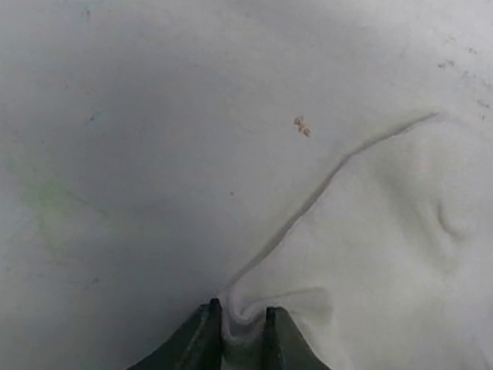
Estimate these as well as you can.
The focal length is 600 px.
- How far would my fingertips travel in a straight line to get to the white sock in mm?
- 83 mm
